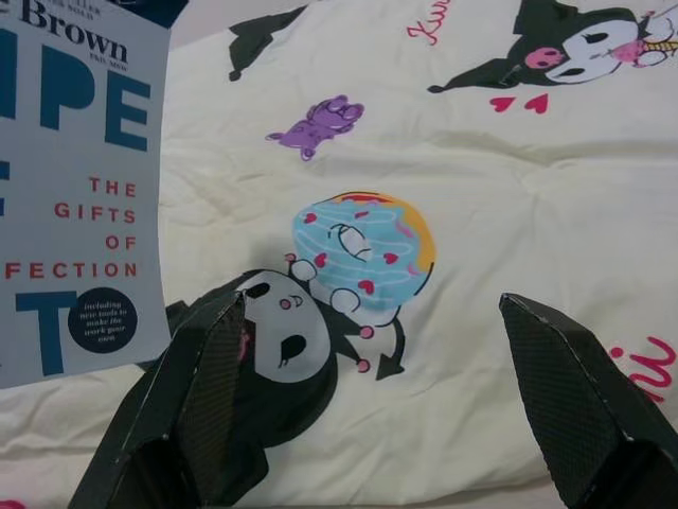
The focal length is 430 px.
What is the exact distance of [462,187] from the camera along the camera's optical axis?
0.391m

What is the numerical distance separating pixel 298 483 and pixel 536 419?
0.243 m

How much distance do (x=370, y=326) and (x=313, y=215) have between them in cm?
12.9

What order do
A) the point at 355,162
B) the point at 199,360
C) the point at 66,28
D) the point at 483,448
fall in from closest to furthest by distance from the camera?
1. the point at 199,360
2. the point at 66,28
3. the point at 483,448
4. the point at 355,162

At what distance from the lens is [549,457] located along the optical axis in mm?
87

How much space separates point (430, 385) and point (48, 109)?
0.908 ft

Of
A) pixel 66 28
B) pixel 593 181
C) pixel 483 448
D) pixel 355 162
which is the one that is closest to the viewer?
pixel 66 28

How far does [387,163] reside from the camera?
1.428 ft

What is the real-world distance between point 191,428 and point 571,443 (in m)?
0.067

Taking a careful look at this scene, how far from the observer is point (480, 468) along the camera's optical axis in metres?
0.278

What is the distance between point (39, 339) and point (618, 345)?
12.63 inches

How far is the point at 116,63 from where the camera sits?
9.25 inches

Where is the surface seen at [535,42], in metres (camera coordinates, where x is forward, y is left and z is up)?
(0.482, -0.217, 0.233)

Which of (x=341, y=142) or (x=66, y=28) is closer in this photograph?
(x=66, y=28)

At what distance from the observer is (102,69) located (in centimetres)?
22.9

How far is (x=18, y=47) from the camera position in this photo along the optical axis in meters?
0.200

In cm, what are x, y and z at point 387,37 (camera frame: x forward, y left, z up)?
(56.2, -6.2, 27.8)

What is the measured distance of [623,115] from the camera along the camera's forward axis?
38.0cm

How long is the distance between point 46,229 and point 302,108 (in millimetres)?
374

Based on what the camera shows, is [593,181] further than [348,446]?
Yes

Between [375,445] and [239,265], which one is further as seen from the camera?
[239,265]

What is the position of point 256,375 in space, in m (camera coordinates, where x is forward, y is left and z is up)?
(0.330, 0.062, -0.093)

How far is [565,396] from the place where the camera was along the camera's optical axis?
0.271ft
